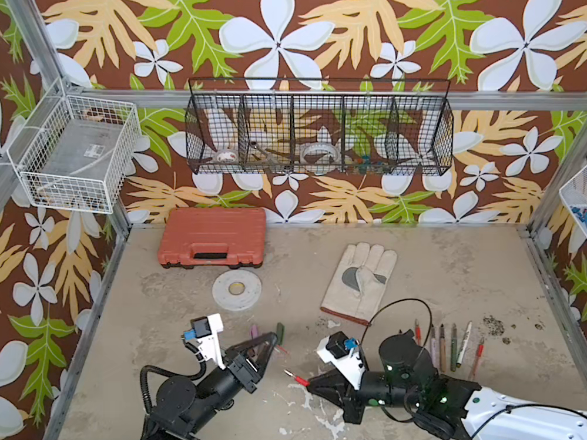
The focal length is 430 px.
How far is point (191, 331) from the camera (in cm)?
70.6
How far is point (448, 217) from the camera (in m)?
1.248
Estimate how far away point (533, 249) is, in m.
1.213
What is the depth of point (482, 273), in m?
1.130
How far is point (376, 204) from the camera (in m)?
1.207
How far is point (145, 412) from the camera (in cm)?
60.8
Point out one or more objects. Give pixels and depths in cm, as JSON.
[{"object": "white tape roll in basket", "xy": [323, 155], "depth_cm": 109.2}, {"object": "red plastic tool case", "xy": [233, 237], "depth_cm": 116.1}]
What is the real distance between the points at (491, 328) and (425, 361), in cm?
48.8
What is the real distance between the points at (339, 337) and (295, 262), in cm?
50.1
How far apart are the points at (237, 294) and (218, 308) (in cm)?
5.7
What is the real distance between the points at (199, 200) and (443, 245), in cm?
68.6
